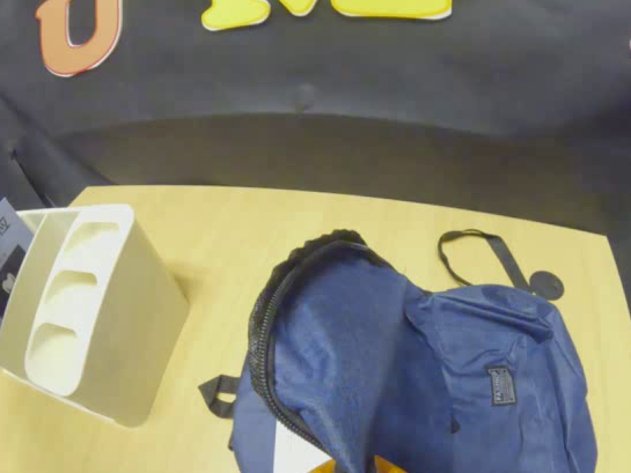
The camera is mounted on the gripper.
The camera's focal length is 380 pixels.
distance from camera to the spot at pixel (266,268)? Measure in metres. Round it.
about 0.54 meters
Depth check: which is nearer the camera, the spot at pixel (474,364) or the spot at pixel (235,323)?
the spot at pixel (474,364)
Say the depth of the spot at pixel (284,311). Measure in metres. Round it.
about 0.16 meters
Find the real distance, not the image one, between the spot at pixel (168,383) and the spot at pixel (615,300). Measure in metres. Round it.
about 0.65 meters
Roughly how far is the spot at pixel (474,364) from the spot at pixel (453,226) in the actual scene? Measure in metres. Round it.
about 0.28 meters
So how far away from us is the spot at pixel (453,226) in this picture? Measure in metres. Round it.
about 0.57 meters
What's the distance to the spot at pixel (615,300) from the camera position? Measure in metres. Round it.
about 0.42 meters
